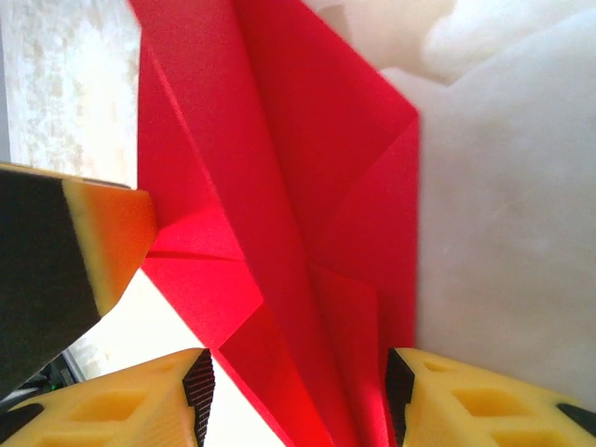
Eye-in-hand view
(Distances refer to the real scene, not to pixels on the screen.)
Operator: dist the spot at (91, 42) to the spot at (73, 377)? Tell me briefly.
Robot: Approximately 292 millimetres.
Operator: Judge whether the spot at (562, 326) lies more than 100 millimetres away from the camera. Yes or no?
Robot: no
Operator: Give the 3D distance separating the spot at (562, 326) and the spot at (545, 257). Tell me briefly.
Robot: approx 14 millimetres
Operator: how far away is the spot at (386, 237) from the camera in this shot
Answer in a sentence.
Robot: The camera is 97 millimetres from the spot at (386, 237).
